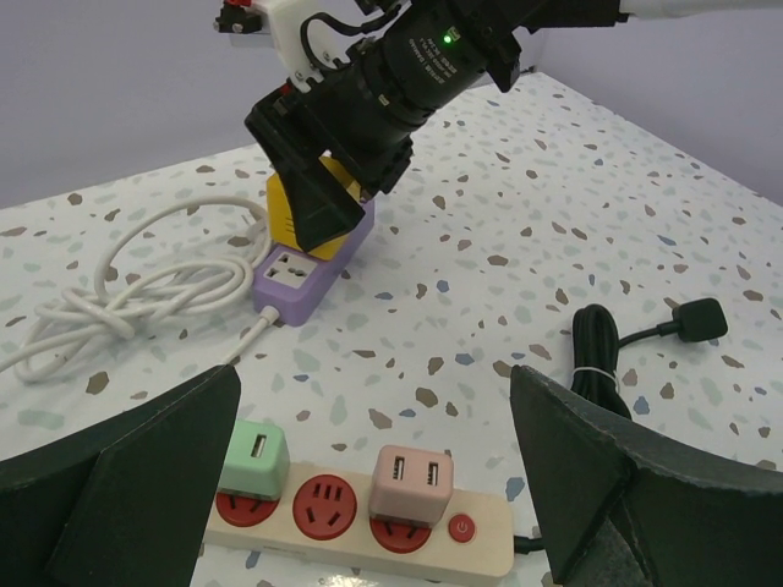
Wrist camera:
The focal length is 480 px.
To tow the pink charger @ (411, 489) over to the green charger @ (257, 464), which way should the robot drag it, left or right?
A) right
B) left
B)
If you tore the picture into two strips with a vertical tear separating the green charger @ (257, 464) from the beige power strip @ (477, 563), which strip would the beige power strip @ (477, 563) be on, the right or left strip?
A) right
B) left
A)
